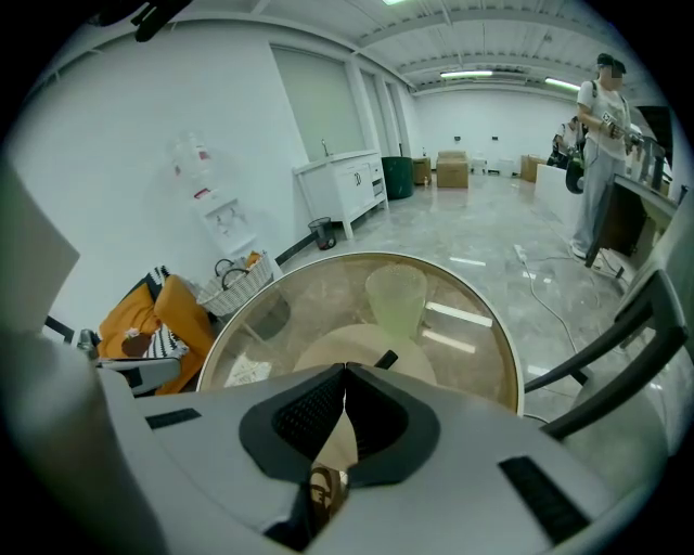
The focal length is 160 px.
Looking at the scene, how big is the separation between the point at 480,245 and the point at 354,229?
1277mm

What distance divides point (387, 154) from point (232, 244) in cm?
366.1

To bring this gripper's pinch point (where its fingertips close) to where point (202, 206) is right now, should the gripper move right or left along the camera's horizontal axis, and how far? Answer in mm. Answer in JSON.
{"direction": "left", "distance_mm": 853}

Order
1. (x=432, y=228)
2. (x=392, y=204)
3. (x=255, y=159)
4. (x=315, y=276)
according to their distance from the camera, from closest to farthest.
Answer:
(x=315, y=276)
(x=255, y=159)
(x=432, y=228)
(x=392, y=204)

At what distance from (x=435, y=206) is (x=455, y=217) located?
458mm

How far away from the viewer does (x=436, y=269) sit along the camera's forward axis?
1.145ft

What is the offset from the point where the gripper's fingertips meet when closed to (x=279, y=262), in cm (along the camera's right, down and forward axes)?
(-67.5, -25.8, 146.8)

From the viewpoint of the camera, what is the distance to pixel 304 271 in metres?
0.481

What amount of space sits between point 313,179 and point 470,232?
1.506 metres

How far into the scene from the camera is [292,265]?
5.016ft

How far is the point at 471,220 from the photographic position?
1380 millimetres

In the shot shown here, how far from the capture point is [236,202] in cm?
89.0

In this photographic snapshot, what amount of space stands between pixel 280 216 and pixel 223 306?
1.087m

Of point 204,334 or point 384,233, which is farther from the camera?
point 384,233

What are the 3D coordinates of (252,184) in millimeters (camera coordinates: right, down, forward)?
(-806, -839, 1157)

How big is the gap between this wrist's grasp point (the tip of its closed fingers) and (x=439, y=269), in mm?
331

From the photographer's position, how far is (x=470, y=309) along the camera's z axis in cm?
27.0

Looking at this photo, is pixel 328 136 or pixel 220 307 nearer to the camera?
pixel 220 307

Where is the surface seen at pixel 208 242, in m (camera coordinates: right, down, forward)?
(-1.024, -0.305, 0.985)

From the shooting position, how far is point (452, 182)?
93.85 inches

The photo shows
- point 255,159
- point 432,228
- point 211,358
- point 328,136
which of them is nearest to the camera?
point 211,358

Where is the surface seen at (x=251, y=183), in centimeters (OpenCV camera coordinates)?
(-81.1, -84.4, 114.5)

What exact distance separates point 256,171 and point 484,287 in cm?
188.0

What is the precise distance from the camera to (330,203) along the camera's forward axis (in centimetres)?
147.3

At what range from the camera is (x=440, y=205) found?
1856 millimetres

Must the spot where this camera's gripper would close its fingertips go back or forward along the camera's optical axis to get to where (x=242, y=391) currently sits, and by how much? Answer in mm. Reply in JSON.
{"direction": "back", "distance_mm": 44}

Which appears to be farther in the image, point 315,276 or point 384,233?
point 384,233
